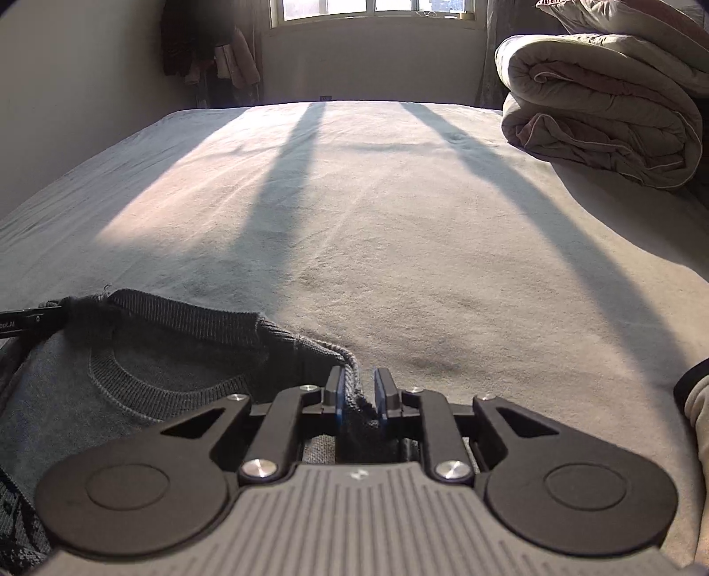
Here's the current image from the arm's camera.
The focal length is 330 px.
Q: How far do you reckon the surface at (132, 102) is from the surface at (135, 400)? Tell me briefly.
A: Somewhere around 221.0cm.
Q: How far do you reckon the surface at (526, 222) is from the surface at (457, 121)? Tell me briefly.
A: Somewhere around 57.1cm.
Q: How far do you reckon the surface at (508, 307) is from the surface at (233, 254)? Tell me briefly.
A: Somewhere around 24.6cm.
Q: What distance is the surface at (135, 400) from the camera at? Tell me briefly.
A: The surface at (135, 400) sits about 15.2cm away.
